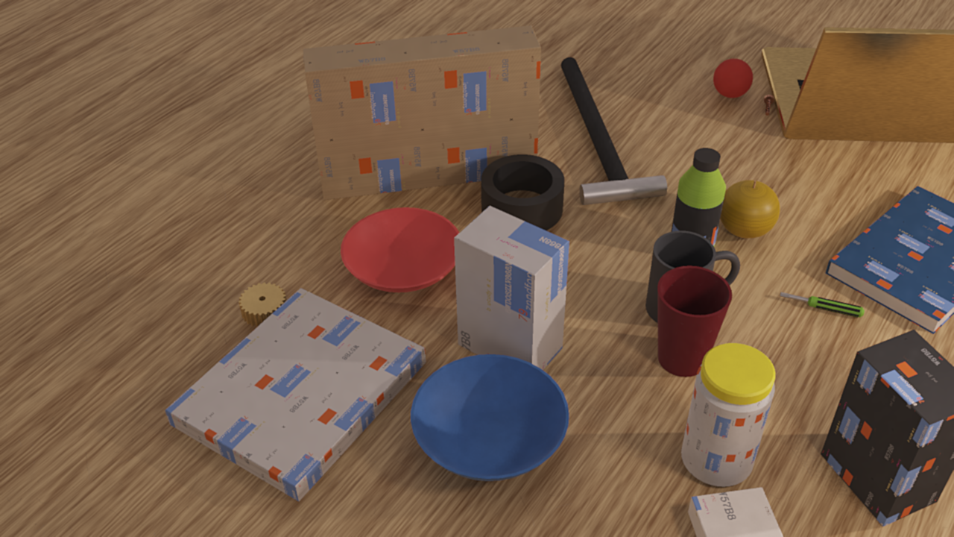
**Question:** Which lies at the greater depth: pixel [542, 165] or the jar located at [727, 414]?
**Answer:** pixel [542, 165]

**Question:** What is the Euclidean distance between the bowl located at [400, 249] and pixel [701, 475]? (in feet) Just the number.
**Answer:** 1.5

**Question:** I'd like the distance from the camera to the hammer located at [606, 151]. (in feet) Just the number.
**Answer:** 4.5

**Question:** What's farther from the viewpoint: the bowl located at [400, 249] or pixel [701, 475]?
**Answer:** bowl located at [400, 249]

